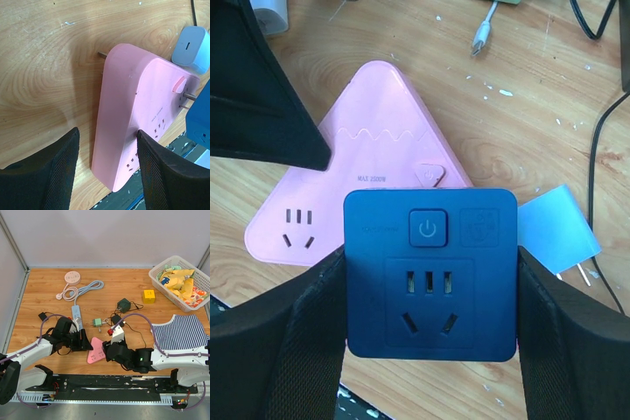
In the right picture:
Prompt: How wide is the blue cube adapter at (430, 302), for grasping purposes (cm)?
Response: 5.7 cm

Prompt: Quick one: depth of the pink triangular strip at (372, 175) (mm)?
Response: 205 mm

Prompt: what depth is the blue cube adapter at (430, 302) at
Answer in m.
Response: 0.123 m

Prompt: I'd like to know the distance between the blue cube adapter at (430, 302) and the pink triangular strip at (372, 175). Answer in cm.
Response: 10.2 cm

